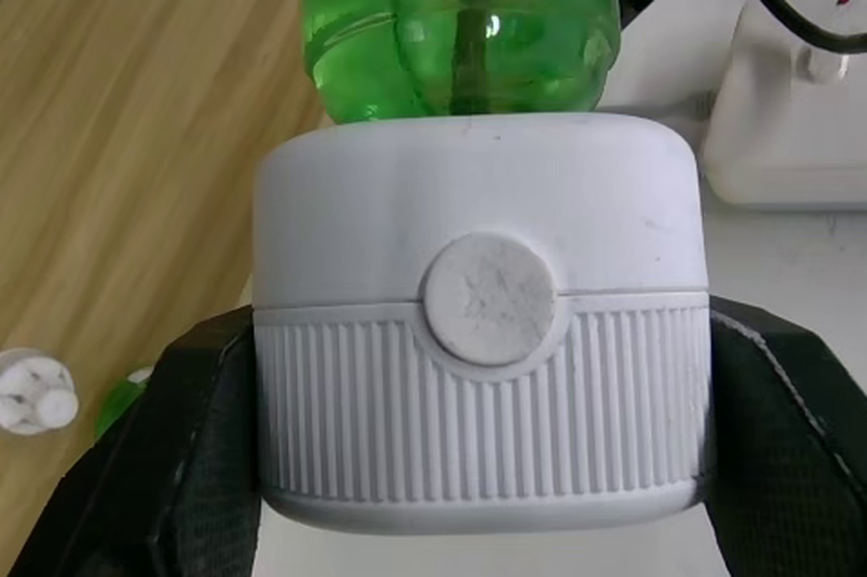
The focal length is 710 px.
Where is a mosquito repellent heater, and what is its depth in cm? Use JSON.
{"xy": [479, 285], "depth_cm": 7.1}
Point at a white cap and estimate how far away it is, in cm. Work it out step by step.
Pixel: (24, 391)
Edges: (25, 349), (25, 434)
Apparent size = 434 - 349 = 85 px
Real size ≈ 3.0 cm
Depth = focal length * real size / apparent size = 710 * 3.0 / 85 = 25.1 cm
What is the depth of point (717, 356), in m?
0.08
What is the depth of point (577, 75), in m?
0.10
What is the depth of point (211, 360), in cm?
7.6
